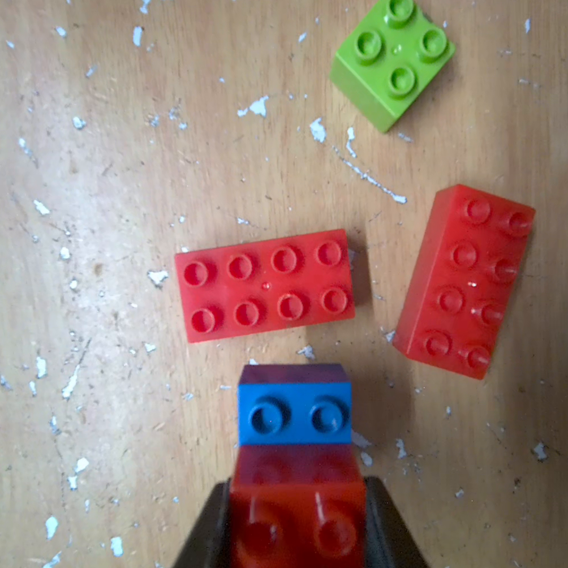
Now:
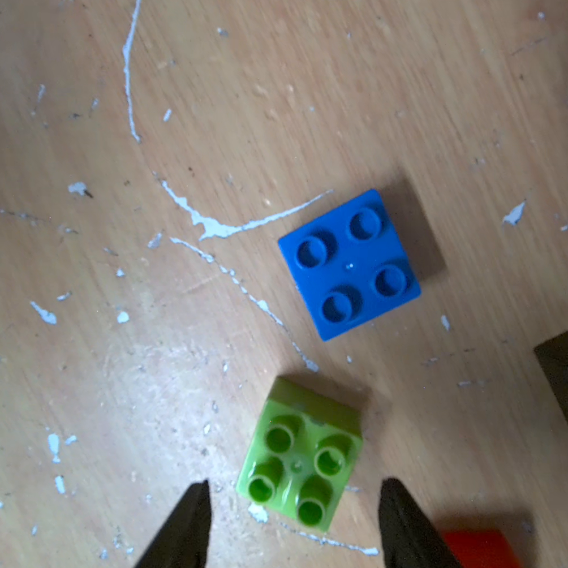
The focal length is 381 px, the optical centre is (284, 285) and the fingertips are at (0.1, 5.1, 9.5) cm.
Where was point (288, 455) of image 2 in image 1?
[395, 35]
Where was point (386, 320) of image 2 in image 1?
[485, 3]
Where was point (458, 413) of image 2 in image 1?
[509, 105]
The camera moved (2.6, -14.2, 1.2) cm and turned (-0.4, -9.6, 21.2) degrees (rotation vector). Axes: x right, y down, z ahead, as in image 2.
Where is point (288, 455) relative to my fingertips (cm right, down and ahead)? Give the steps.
Same point in image 1: (395, 35)
Lens distortion: small
Corrected for the turn = (395, 35) rotated by (0.4, 9.6, -21.2) degrees = (361, -16)
Parallax in y = -16 - 455 = -471 px
Pixels from centre = -16 - 285 = -301 px
Depth = (focal length * move down - pixels from centre * move ahead) / parallax = (381 * (-14.2) - (-301) * 1.2) / (-471) = (-5410.2 - (-361.2)) / (-471) = -5049 / (-471) = 10.7 cm
Right of the camera: about 0.1 cm
Down from the camera: about 4.5 cm
Offset = (right, down, depth) - fingertips = (0.1, 4.5, 10.7) - (0.1, 5.1, 9.5) = (0.0, -0.6, 1.2) cm
Would the fingertips close on that exact spot? maybe
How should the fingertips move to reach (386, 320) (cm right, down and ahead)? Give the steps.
Same point in image 1: (485, 3)
Lens distortion: small
Corrected for the turn = (485, 3) rotated by (0.4, 9.6, -21.2) degrees = (442, -96)
Parallax in y = -96 - 320 = -416 px
Pixels from centre = -96 - 285 = -381 px
Depth = (focal length * move down - pixels from centre * move ahead) / parallax = (381 * (-14.2) - (-381) * 1.2) / (-416) = (-5410.2 - (-457.2)) / (-416) = -4953 / (-416) = 11.9 cm
Right of the camera = (x - centre x) * depth / focal length = (386 - 284) * 11.9 / 381 = 3.2 cm
Down from the camera = (y - centre y) * depth / focal length = (320 - 285) * 11.9 / 381 = 1.1 cm
Offset = (right, down, depth) - fingertips = (3.2, 1.1, 11.9) - (0.1, 5.1, 9.5) = (3.1, -4.0, 2.4) cm
Would the fingertips close on that exact spot? no
